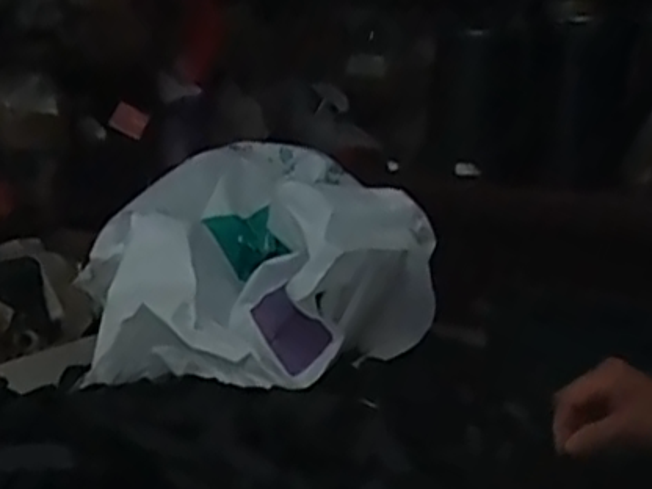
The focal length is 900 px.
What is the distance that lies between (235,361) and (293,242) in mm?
131

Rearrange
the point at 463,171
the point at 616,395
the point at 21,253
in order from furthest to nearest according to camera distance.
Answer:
the point at 21,253
the point at 463,171
the point at 616,395

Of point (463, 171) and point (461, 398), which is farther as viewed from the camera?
point (463, 171)

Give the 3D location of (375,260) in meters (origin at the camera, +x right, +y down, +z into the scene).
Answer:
(0.043, 0.015, 0.798)

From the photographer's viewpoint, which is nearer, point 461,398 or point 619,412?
point 619,412

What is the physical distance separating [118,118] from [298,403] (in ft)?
6.951

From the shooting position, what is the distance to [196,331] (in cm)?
78.8

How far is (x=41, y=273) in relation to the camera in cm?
242.7

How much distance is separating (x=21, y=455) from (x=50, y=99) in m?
1.937

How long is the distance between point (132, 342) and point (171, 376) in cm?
4.9

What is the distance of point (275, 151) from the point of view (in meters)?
1.020

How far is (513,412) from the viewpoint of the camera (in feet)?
2.760

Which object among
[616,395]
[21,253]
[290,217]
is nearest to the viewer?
[616,395]

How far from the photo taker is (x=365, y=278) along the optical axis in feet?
2.678

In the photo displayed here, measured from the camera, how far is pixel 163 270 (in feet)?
2.653

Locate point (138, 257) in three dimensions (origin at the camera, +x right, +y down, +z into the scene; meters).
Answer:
(-0.169, 0.012, 0.812)

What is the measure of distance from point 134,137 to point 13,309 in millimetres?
666

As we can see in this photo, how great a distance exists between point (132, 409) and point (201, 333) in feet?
0.476

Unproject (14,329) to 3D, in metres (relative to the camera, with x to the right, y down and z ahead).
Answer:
(-0.816, 0.224, 2.359)

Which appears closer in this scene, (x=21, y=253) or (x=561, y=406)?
(x=561, y=406)

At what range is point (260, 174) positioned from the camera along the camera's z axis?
0.998 m

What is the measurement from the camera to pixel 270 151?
3.358 ft

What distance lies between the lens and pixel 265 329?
835 mm
